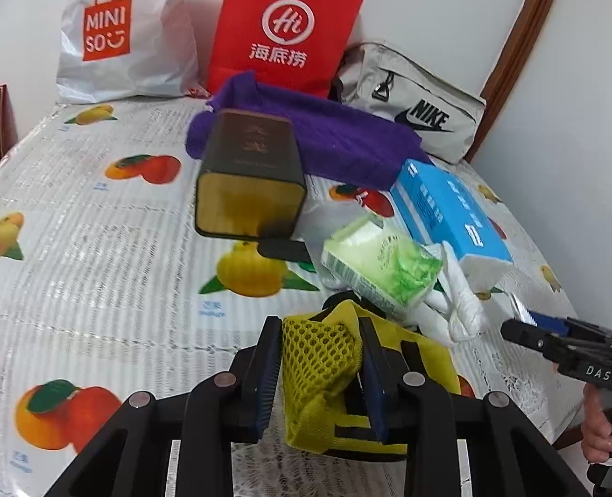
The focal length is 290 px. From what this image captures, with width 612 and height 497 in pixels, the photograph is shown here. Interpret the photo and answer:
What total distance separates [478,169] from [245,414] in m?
0.902

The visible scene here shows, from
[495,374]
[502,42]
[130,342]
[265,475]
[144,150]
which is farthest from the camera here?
[502,42]

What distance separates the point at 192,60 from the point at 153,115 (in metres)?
0.133

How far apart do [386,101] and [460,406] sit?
52.8 centimetres

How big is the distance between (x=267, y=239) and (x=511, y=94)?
83.0cm

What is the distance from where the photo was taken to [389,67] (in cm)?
44.6

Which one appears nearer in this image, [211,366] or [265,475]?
[265,475]

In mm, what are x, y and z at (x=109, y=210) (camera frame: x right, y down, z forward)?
(-171, -34, 206)

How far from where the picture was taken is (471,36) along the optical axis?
502 mm

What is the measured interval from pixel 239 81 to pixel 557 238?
2.516ft

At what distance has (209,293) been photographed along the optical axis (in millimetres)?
186

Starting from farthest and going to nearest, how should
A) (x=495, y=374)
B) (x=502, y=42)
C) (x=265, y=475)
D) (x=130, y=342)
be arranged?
(x=502, y=42)
(x=495, y=374)
(x=130, y=342)
(x=265, y=475)

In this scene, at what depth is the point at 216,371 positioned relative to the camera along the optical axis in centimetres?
15.2

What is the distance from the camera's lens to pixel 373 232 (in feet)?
0.620

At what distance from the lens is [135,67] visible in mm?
296

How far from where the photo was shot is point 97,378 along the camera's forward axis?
121mm

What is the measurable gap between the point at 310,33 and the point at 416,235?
0.378m

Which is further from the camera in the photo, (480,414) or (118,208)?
(118,208)

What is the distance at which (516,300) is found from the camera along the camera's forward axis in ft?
0.725

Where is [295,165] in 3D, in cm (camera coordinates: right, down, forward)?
(-0.8, -6.3, 21.2)

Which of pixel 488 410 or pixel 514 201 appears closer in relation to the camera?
pixel 488 410

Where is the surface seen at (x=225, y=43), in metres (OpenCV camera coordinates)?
(-0.137, -0.339, 0.372)

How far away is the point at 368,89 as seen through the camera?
47.1 centimetres
